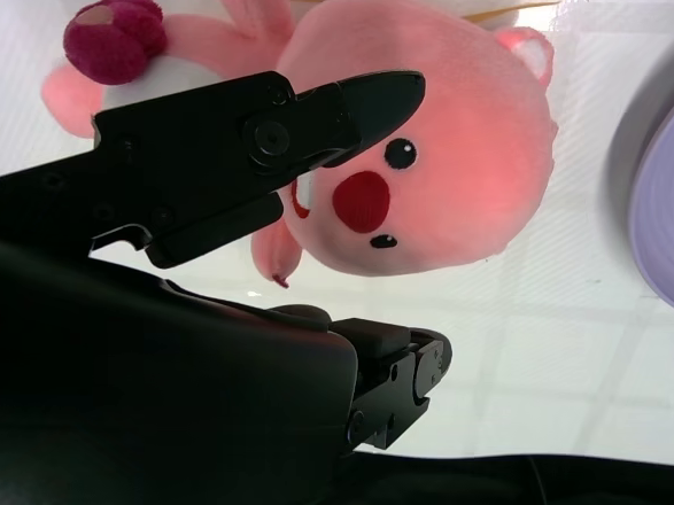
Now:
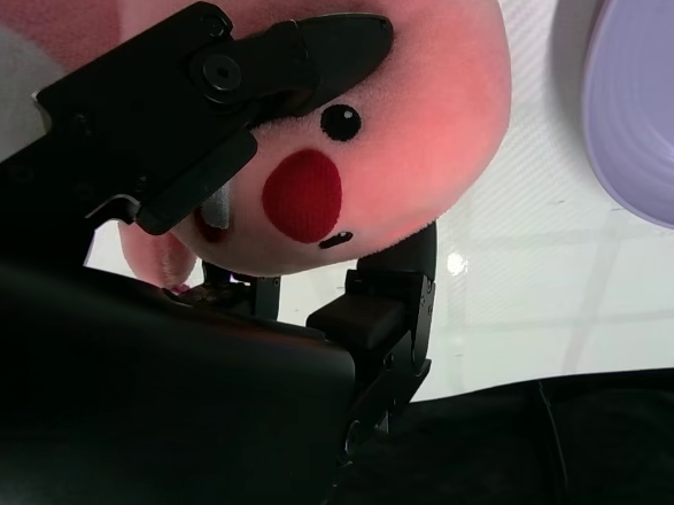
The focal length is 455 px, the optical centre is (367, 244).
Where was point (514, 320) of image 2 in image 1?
[538, 387]
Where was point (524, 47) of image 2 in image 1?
[589, 151]
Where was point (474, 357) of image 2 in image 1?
[493, 419]
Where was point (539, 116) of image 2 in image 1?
[591, 206]
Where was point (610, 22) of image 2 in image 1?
[659, 143]
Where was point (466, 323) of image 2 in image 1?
[493, 382]
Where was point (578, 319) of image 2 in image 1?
[596, 397]
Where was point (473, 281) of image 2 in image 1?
[508, 342]
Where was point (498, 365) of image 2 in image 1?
[514, 432]
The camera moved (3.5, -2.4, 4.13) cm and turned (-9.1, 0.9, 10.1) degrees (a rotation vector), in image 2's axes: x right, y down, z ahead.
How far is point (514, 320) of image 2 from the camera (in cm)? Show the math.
Match in image 1: (538, 387)
Lens distortion: small
Corrected for the turn = (538, 387) rotated by (9.1, -0.9, -10.1) degrees = (540, 281)
Shift in y = 281 − 320 = -39 px
Pixels from centre = 281 − 244 = 37 px
Depth = (focal length × move down − pixels from centre × move ahead) / shift = (455 × (-2.4) − 37 × 4.13) / (-39) = (-1092 − 152.81) / (-39) = -1244.81 / (-39) = 31.9 cm
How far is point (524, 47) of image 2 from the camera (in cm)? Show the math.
Match in image 1: (589, 151)
Lens distortion: small
Corrected for the turn = (589, 151) rotated by (9.1, -0.9, -10.1) degrees = (565, 34)
Shift in x = 565 − 524 = 41 px
Pixels from centre = 565 − 367 = 198 px
Depth = (focal length × move right − pixels from centre × move ahead) / shift = (455 × 3.5 − 198 × 4.13) / 41 = (1592.5 − 817.74) / 41 = 774.76 / 41 = 18.9 cm
